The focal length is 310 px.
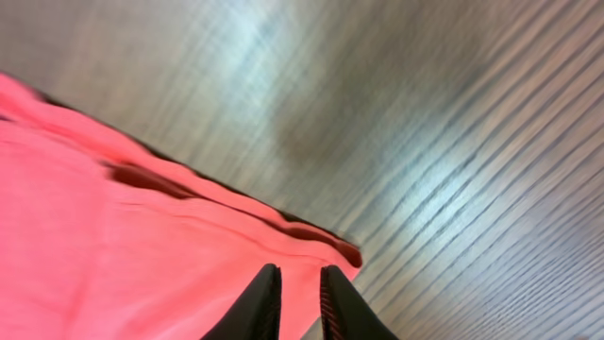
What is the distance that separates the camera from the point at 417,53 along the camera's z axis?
14.3 cm

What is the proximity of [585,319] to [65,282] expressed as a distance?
34.5 cm

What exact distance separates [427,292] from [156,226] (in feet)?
0.57

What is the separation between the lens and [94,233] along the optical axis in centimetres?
19.0

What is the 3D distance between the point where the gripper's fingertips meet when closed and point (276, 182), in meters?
0.08

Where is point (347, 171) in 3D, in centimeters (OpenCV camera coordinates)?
(2.6, 0.1, 16.7)

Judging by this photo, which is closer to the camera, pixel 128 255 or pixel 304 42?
pixel 304 42

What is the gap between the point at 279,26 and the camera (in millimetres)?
142

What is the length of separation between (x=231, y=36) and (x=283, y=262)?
0.13 metres

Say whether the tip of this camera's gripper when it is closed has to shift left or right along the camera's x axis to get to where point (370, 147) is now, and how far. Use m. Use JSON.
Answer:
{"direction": "right", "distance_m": 0.038}

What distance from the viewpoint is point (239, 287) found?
0.649 feet

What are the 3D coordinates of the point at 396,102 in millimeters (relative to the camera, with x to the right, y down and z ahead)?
(49, -33, 152)

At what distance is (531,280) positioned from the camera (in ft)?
0.61

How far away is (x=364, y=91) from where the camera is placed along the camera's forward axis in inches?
5.95

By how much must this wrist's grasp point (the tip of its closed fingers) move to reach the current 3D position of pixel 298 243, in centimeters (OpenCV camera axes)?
(0.0, 0.8, 8.2)

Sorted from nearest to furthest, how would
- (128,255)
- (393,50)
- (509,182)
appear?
(393,50), (509,182), (128,255)

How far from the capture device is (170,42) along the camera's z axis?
0.15 meters

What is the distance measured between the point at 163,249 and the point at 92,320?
0.300 ft

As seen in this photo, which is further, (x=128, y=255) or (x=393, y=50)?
(x=128, y=255)

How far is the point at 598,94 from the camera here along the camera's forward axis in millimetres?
146

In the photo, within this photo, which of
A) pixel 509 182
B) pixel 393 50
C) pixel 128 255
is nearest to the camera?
pixel 393 50

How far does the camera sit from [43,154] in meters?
0.17

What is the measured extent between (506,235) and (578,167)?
0.05m

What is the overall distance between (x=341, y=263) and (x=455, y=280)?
0.07 metres

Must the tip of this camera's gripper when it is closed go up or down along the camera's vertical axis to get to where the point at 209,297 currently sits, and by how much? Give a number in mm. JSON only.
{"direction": "down", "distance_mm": 52}

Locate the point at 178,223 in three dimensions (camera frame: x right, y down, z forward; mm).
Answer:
(-72, 33, 182)

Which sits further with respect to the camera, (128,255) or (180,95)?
(128,255)
